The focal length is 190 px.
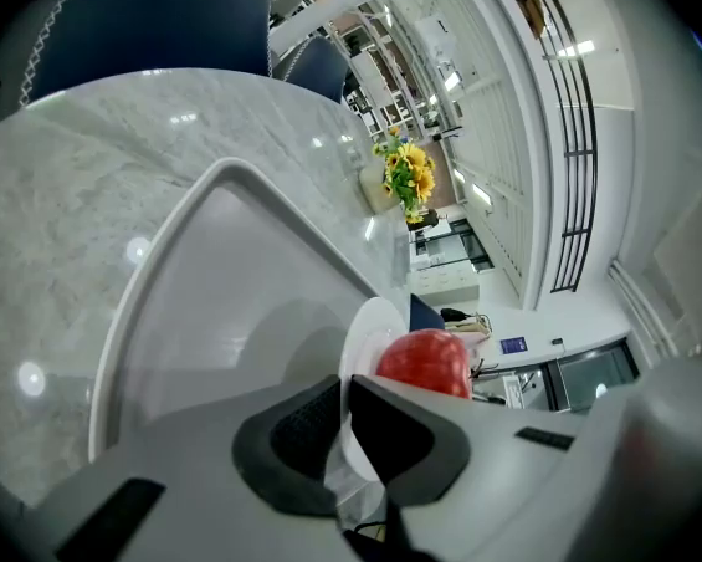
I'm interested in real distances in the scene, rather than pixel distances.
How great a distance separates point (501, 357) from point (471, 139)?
14.326 ft

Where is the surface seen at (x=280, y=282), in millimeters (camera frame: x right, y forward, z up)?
(-60, 152, -1)

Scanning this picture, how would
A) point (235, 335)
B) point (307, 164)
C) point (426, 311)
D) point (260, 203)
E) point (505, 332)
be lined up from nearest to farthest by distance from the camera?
1. point (235, 335)
2. point (260, 203)
3. point (307, 164)
4. point (426, 311)
5. point (505, 332)

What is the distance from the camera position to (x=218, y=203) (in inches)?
4.30

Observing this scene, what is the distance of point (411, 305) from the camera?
960mm

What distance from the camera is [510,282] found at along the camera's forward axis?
3.323 metres

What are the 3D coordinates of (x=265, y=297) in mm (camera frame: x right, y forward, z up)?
(-66, 136, -13)

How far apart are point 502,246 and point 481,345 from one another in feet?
7.548

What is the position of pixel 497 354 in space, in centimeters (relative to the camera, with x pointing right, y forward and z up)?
(244.0, 254.6, -121.4)

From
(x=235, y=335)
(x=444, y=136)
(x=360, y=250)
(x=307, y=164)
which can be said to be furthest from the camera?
(x=444, y=136)

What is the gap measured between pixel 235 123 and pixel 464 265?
4.551m

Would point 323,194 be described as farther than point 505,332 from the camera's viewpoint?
No

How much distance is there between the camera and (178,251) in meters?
0.084

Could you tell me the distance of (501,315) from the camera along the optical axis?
2985 mm

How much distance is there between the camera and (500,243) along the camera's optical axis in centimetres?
360.1

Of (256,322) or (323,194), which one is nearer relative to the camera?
(256,322)

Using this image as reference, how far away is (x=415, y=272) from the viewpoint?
4.424m

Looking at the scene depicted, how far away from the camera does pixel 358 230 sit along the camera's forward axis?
0.357 metres

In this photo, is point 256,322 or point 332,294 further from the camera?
point 332,294

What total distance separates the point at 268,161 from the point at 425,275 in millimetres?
4417

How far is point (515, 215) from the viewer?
2.660 m

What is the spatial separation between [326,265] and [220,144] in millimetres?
162

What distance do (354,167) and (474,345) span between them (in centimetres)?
339.4
